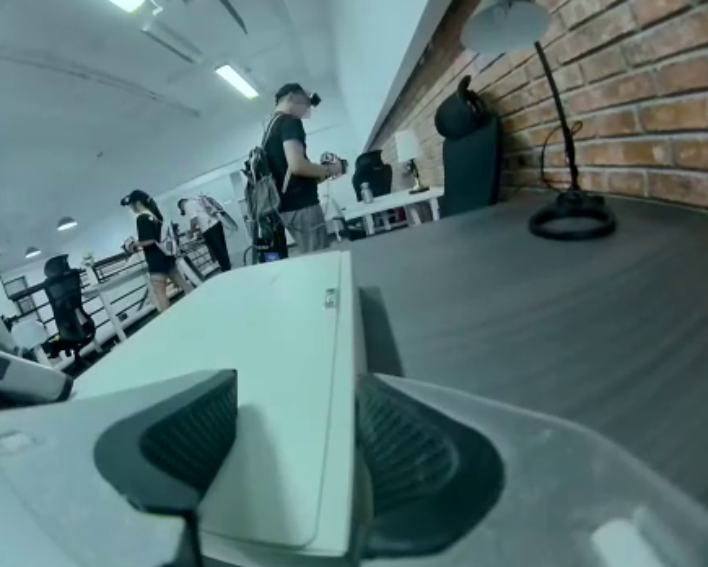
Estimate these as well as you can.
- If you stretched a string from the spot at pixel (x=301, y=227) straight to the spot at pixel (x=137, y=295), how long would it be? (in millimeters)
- 3285 mm
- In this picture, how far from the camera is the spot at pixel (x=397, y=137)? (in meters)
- 1.347 m
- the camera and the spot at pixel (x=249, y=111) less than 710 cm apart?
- Yes
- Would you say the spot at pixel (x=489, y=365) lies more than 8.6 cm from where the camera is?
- Yes
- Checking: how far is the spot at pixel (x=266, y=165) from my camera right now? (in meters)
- 1.200 m
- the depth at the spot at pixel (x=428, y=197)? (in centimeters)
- 125.3 cm
